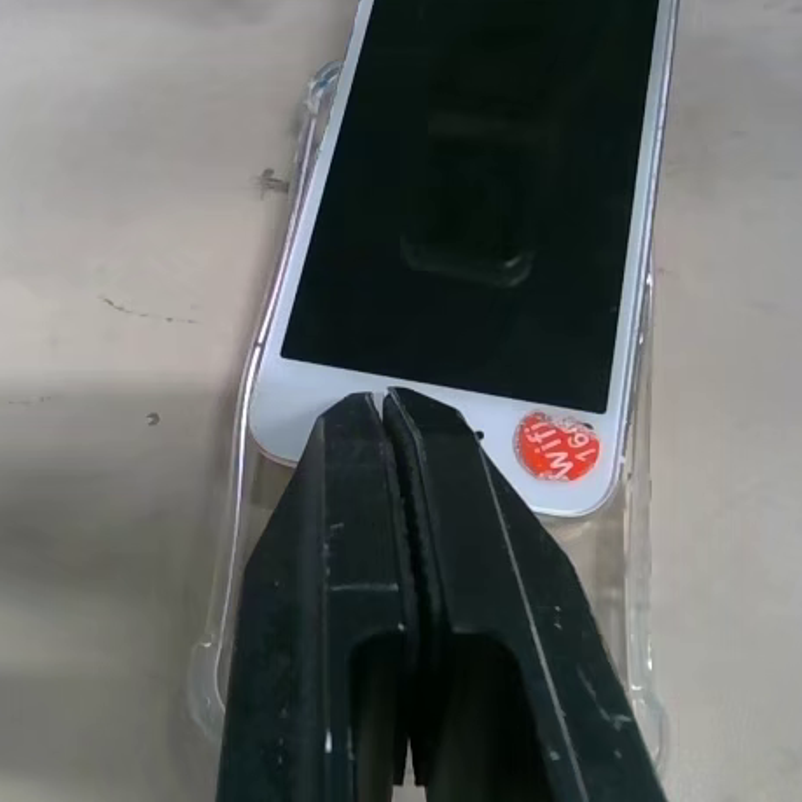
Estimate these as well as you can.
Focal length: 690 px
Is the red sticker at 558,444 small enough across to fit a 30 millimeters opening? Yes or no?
Yes.
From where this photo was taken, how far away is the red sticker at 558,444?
It's 10.3 centimeters away.
